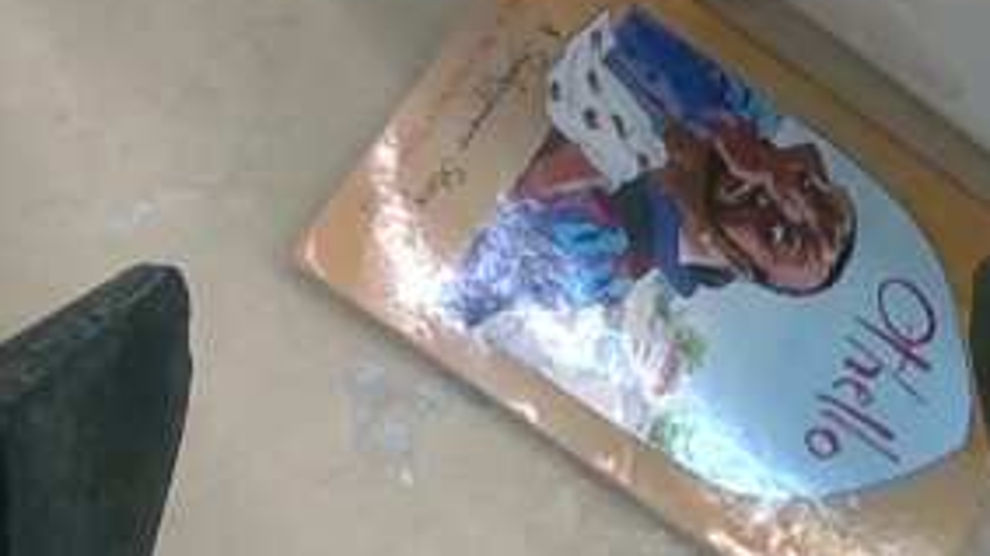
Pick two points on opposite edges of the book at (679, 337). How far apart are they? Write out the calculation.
True size ≈ 12.8 cm
Edge pixels: (589, 467), (842, 106)
Apparent size = √((842 - 589)² + (467 - 106)²) = 441 px
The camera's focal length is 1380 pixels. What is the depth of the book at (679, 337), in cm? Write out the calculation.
Depth = focal length · true size / apparent size = 1380 · 12.8 / 441 = 40.1 cm
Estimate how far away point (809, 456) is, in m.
0.381
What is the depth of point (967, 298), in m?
0.401
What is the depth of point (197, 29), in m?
0.386
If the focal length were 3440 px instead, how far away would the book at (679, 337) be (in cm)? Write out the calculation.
Depth = focal length · true size / apparent size = 3440 · 12.8 / 441 = 99.8 cm
